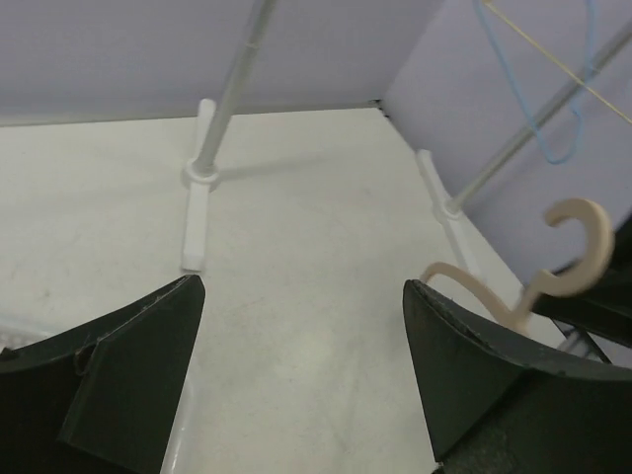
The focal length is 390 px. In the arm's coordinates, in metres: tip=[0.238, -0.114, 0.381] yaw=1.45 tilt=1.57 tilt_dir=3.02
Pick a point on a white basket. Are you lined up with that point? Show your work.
White basket: pixel (16, 335)
Going straight down, the gripper lands at: (175, 454)
Offset right in the picture ≈ -0.193 m
Offset up in the picture ≈ 0.099 m
Picture right, in the arm's axes = (cos(yaw), sin(yaw)) = (cos(1.45), sin(1.45)) = (0.121, 0.993)
Picture up, in the arm's axes = (-sin(yaw), cos(yaw)) = (-0.993, 0.121)
Move = offset right × picture right + offset up × picture up = -0.193 × (0.121, 0.993) + 0.099 × (-0.993, 0.121) = (-0.122, -0.180) m
Target = tip + move = (0.238, -0.114) + (-0.122, -0.180) = (0.116, -0.294) m
Distance to move = √((-0.122)² + (-0.180)²) = 0.217 m
Lined up (within 0.02 m)? 0.217 ≥ 0.02, so no
